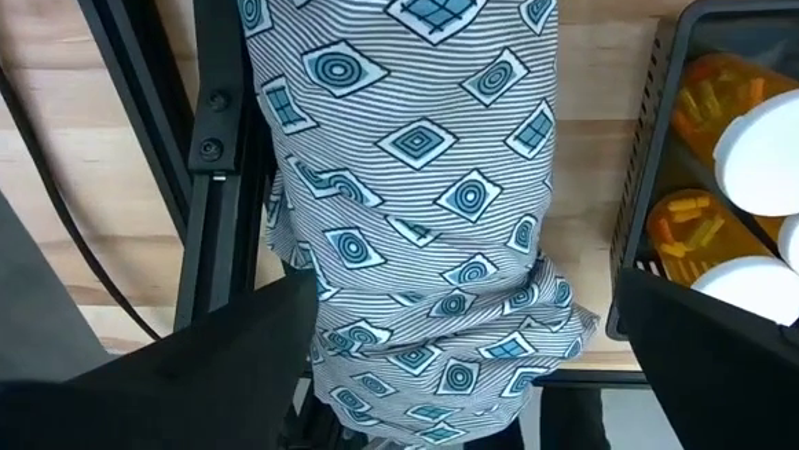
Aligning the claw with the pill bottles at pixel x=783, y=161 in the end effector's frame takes 10.3 centimetres right and 2.1 centimetres up.
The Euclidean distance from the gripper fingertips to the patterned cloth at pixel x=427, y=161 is 4.0 centimetres.
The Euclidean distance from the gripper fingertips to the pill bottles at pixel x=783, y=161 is 11.3 centimetres.
